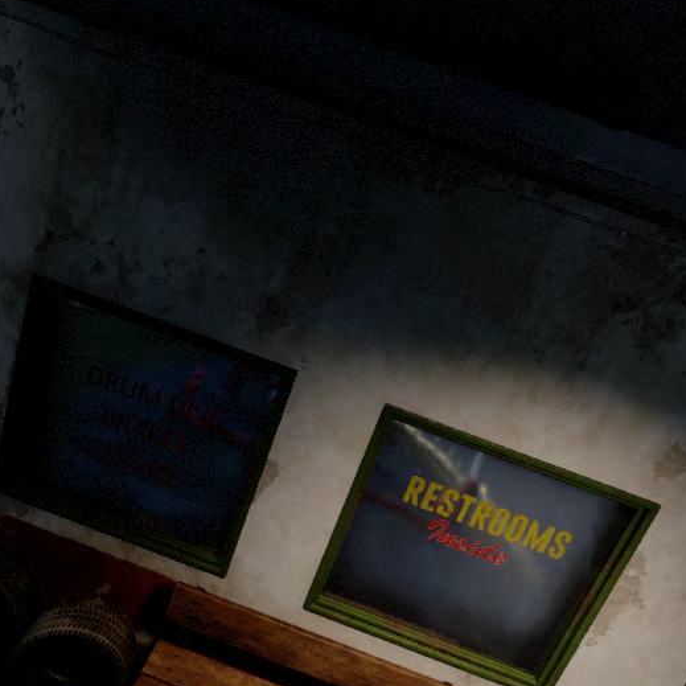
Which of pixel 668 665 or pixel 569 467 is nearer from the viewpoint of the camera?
pixel 569 467

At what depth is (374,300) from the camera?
2.45 metres

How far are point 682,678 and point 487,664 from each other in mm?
1226

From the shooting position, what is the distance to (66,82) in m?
2.27

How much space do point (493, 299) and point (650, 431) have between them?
47.6 inches

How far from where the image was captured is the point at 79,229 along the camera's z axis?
2.47 meters

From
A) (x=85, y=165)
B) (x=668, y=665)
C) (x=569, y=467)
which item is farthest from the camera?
(x=668, y=665)

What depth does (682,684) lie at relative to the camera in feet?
9.63

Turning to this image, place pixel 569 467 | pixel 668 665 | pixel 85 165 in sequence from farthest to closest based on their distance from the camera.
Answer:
1. pixel 668 665
2. pixel 569 467
3. pixel 85 165

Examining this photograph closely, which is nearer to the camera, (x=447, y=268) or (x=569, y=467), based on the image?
(x=447, y=268)

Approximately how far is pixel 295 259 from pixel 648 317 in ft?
6.54

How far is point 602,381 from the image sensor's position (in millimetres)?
2480

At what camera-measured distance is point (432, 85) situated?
1.98m

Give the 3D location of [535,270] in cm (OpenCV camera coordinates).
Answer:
(107, -41, 235)

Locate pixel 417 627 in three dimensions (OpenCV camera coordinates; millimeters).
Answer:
(505, 1942, 3047)

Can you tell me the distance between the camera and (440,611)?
118 inches

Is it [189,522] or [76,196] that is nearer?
[76,196]

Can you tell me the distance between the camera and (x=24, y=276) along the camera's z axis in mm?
2569

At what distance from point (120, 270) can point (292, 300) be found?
1068 millimetres

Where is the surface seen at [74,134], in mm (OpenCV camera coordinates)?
(-1548, -1209, 2333)

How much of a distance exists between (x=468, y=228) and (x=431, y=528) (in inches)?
75.4

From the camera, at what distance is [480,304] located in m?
2.42

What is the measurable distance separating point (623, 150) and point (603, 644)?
303cm
